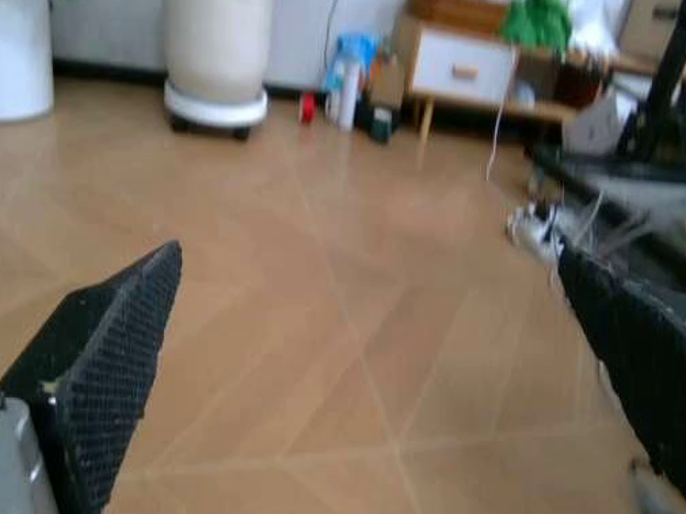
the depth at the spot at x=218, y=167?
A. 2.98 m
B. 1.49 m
B. 1.49 m
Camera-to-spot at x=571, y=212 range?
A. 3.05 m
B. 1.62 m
B. 1.62 m
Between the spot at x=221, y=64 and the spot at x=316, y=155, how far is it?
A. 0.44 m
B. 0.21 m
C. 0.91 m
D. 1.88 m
A. 0.44 m
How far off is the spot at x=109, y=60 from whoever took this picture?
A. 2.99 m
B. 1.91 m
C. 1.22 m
B. 1.91 m
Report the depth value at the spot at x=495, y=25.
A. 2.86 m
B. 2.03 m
B. 2.03 m
